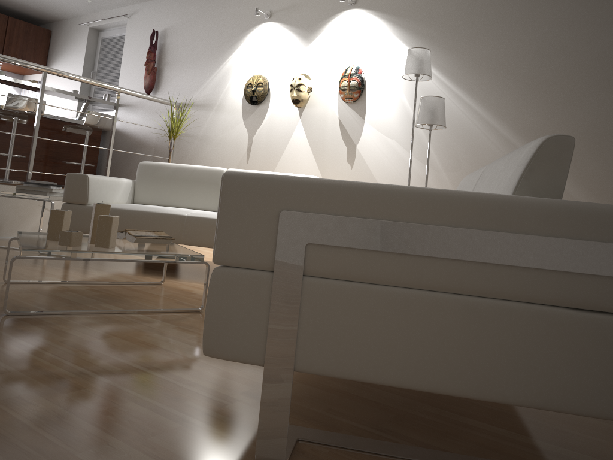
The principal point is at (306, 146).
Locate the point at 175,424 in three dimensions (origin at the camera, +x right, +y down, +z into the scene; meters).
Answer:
(-0.30, 0.63, 1.18)

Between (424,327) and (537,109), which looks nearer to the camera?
(424,327)

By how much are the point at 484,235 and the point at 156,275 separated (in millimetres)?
2590

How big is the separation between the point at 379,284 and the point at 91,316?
148 cm

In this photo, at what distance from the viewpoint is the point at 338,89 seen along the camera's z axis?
466cm

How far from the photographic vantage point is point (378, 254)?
1.05 m

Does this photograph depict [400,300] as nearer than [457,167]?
Yes

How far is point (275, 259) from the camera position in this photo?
108cm

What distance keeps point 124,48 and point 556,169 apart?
6.27 m

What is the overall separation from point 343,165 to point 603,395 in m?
3.58

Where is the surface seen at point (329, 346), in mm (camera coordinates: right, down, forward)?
(46, 400, 1047)

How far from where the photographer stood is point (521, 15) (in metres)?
3.84

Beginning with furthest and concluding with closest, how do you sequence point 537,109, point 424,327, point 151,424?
point 537,109, point 151,424, point 424,327

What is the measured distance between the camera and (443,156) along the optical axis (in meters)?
4.02

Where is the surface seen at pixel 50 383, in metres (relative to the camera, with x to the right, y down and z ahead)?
(-0.66, 0.61, 1.36)

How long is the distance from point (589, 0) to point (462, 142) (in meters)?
1.29

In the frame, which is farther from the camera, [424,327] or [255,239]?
[255,239]

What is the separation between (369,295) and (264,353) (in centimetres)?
25

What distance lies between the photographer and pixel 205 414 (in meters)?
1.25

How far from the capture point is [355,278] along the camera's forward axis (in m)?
1.06

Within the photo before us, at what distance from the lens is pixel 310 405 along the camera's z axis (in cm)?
137

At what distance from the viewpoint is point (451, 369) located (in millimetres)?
1003

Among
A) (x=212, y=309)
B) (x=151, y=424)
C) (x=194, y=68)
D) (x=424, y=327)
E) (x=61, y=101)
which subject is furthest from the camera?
(x=61, y=101)
